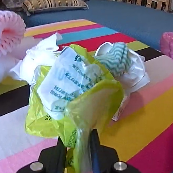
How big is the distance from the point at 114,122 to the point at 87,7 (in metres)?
1.460

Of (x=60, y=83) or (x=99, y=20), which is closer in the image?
(x=60, y=83)

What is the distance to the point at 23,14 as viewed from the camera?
1306 millimetres

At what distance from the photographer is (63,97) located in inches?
4.36

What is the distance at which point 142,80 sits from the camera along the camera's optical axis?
0.707 ft

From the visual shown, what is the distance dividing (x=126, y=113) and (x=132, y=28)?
0.898 metres

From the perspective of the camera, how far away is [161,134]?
0.180 m

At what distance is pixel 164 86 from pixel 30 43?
25.8cm

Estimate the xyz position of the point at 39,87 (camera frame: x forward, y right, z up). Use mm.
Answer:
(107, -31, 0)

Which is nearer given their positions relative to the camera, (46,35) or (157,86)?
(157,86)

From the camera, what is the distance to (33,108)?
0.118 metres

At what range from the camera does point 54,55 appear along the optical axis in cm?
19.1

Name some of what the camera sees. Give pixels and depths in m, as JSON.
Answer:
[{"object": "green bag", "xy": [74, 106], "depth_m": 0.105}]

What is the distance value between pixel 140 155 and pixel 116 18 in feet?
3.909

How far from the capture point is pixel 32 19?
4.020 ft

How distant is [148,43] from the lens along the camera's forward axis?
0.870 m

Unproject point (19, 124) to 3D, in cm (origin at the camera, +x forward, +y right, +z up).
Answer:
(18.1, -7.9, -4.5)

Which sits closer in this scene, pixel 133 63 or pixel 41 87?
pixel 41 87
